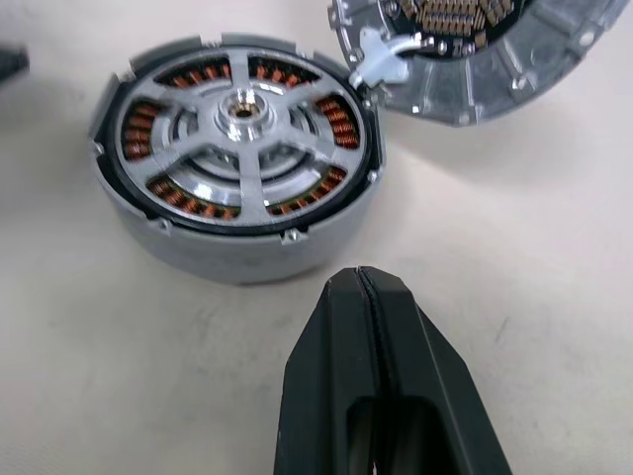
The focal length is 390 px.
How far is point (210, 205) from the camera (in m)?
0.113
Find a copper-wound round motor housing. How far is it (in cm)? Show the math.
Location: (238, 152)
Edge pixels: (100, 102), (367, 207)
Size in pixels = √((367 − 100)² + (207 − 102)²) = 287 px
Real size ≈ 9.0 cm
Depth = focal length × real size ÷ size in pixels = 390 × 9.0 ÷ 287 = 12.2 cm
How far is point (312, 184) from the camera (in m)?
0.122
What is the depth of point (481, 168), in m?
0.162
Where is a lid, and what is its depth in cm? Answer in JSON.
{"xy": [458, 63], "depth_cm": 11.8}
